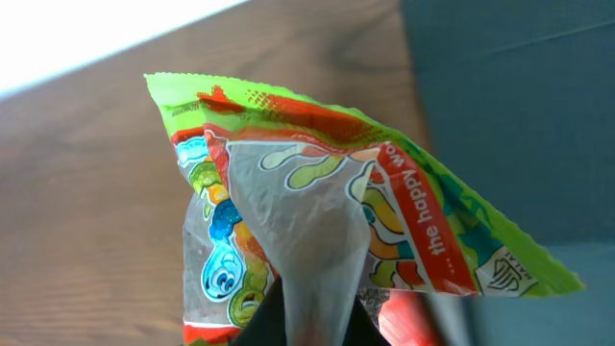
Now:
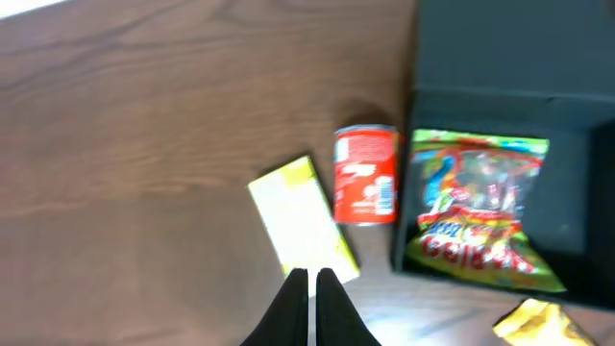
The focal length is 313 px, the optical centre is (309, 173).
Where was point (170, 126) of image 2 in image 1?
[120, 246]
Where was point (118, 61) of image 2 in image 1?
[64, 161]
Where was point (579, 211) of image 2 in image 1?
out of view
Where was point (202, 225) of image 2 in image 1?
out of view
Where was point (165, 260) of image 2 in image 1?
out of view
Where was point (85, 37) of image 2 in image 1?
[30, 131]
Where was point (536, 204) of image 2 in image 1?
out of view
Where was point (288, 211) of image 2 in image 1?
out of view
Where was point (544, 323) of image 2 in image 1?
out of view
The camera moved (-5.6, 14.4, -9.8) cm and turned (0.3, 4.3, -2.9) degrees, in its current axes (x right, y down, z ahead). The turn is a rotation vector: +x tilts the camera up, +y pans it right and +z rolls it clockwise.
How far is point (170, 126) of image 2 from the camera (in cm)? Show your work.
Same point in image 1: (120, 246)
Lens distortion: small
Without the rotation = (120, 246) rotated by (-0.3, -4.3, 2.9) degrees = (82, 241)
Shift in y = 241 - 126 = 115 px
Pixels from centre = 241 - 173 = 68 px
Depth = (focal length × move down - pixels from centre × move ahead) / shift = (313 × 14.4 - 68 × (-9.8)) / 115 = (4507.2 - (-666.4)) / 115 = 5173.6 / 115 = 45.0 cm
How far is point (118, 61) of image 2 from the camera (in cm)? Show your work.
Same point in image 1: (64, 161)
Lens distortion: small
Without the rotation = (64, 161) rotated by (-0.3, -4.3, 2.9) degrees = (25, 148)
Shift in x = 25 - 118 = -93 px
Pixels from centre = 25 - 309 = -284 px
Depth = (focal length × move right - pixels from centre × move ahead) / shift = (313 × (-5.6) - (-284) × (-9.8)) / (-93) = (-1752.8 - 2783.2) / (-93) = -4536 / (-93) = 48.8 cm
